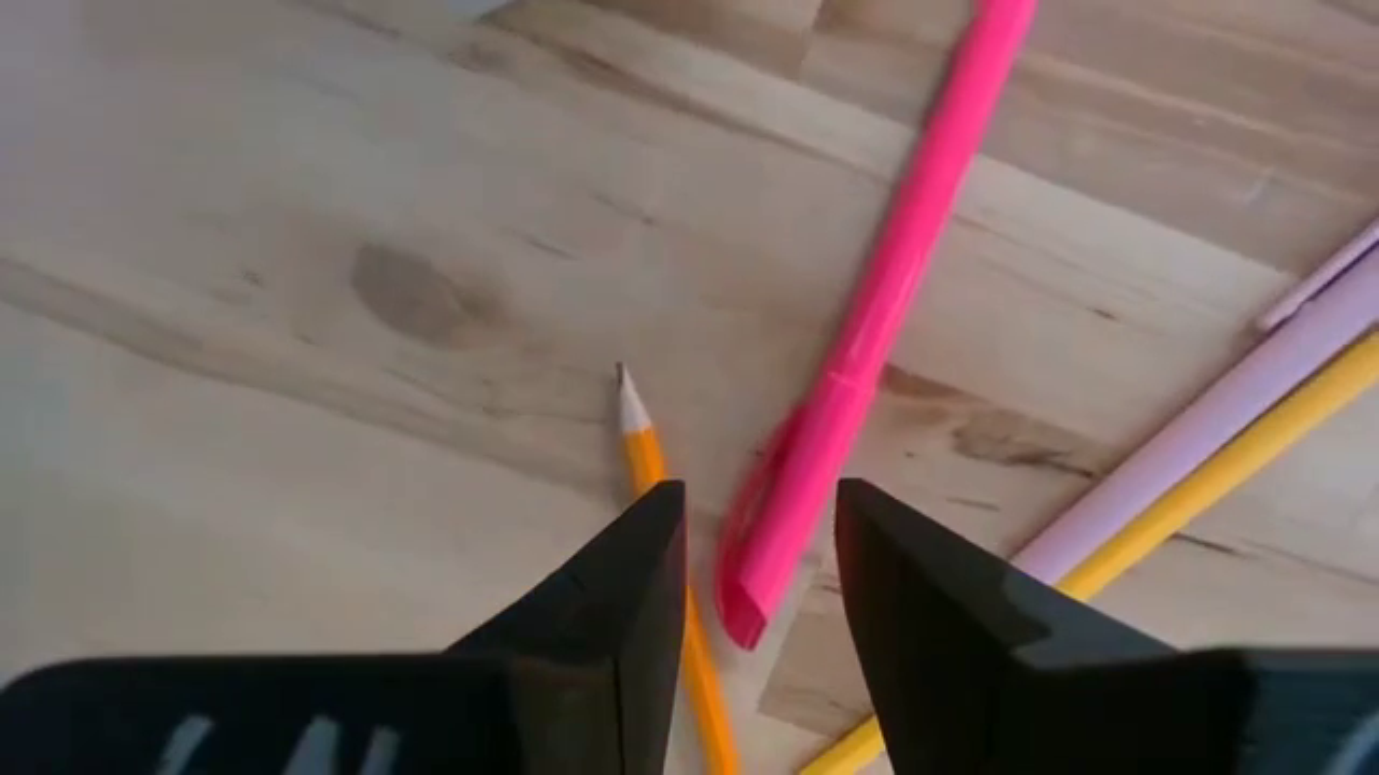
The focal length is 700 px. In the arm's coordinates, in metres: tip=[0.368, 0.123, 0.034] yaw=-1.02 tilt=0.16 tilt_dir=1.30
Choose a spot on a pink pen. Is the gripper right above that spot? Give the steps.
Pink pen: at (791, 481)
Going straight down, the gripper lands at: (771, 429)
Gap right in the image ≈ 0.005 m
Gap up in the image ≈ -0.011 m
Image right, in the arm's axes = (cos(yaw), sin(yaw)) = (cos(-1.02), sin(-1.02)) = (0.523, -0.852)
Image up, in the arm's axes = (-sin(yaw), cos(yaw)) = (0.852, 0.523)
Move = gap right × image right + gap up × image up = 0.005 × (0.523, -0.852) + (-0.011) × (0.852, 0.523) = (-0.007, -0.010) m
Goal = tip + move = (0.368, 0.123) + (-0.007, -0.010) = (0.361, 0.113) m
Distance to move = √((-0.007)² + (-0.010)²) = 0.012 m
Lined up (within 0.02 m)? 0.012 < 0.02, so yes
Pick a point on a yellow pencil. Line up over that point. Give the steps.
Yellow pencil: at (638, 431)
Going straight down, the gripper lands at: (771, 429)
Gap right in the image ≈ -0.029 m
Gap up in the image ≈ -0.001 m
Image right, in the arm's axes = (cos(yaw), sin(yaw)) = (cos(-1.02), sin(-1.02)) = (0.523, -0.852)
Image up, in the arm's axes = (-sin(yaw), cos(yaw)) = (0.852, 0.523)
Move = gap right × image right + gap up × image up = -0.029 × (0.523, -0.852) + (-0.001) × (0.852, 0.523) = (-0.016, 0.024) m
Goal = tip + move = (0.368, 0.123) + (-0.016, 0.024) = (0.352, 0.147) m
Distance to move = √((-0.016)² + 0.024²) = 0.029 m
Lined up before moving (within 0.02 m)? 0.029 ≥ 0.02, so no
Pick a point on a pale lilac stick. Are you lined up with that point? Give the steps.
Pale lilac stick: at (1332, 319)
Going straight down, the gripper lands at: (771, 429)
Gap right in the image ≈ 0.109 m
Gap up in the image ≈ 0.025 m
Image right, in the arm's axes = (cos(yaw), sin(yaw)) = (cos(-1.02), sin(-1.02)) = (0.523, -0.852)
Image up, in the arm's axes = (-sin(yaw), cos(yaw)) = (0.852, 0.523)
Move = gap right × image right + gap up × image up = 0.109 × (0.523, -0.852) + 0.025 × (0.852, 0.523) = (0.078, -0.080) m
Goal = tip + move = (0.368, 0.123) + (0.078, -0.080) = (0.446, 0.043) m
Distance to move = √(0.078² + (-0.080)²) = 0.112 m
Lined up (within 0.02 m)? 0.112 ≥ 0.02, so no
